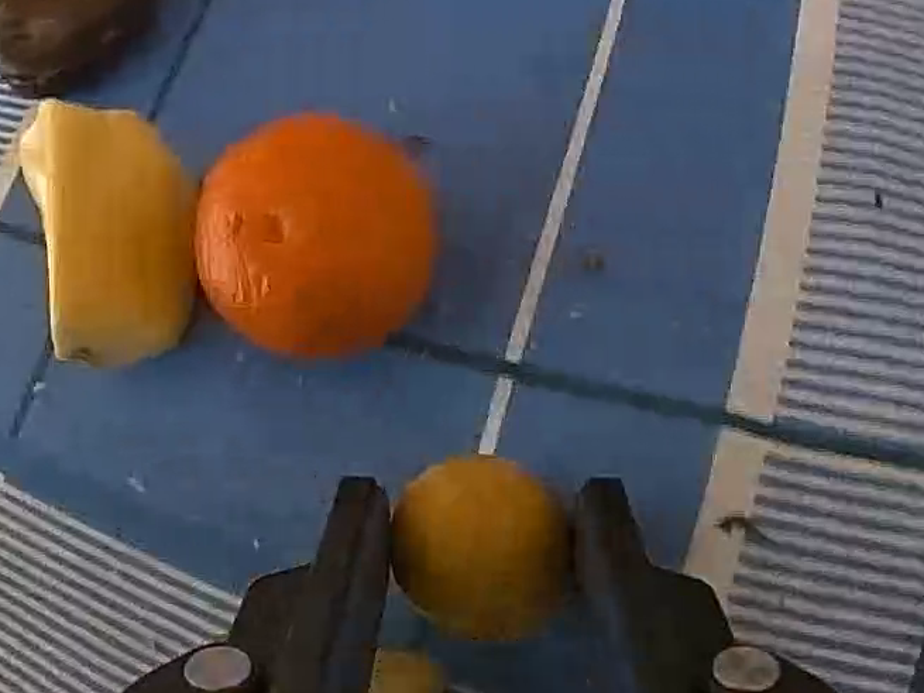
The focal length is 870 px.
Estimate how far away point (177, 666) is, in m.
0.08
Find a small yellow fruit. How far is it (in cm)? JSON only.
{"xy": [116, 199], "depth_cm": 14.3}
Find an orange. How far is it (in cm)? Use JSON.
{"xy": [312, 237], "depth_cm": 12.6}
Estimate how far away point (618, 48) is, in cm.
16.0
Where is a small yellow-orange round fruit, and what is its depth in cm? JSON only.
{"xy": [477, 524], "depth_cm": 11.0}
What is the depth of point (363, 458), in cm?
14.4
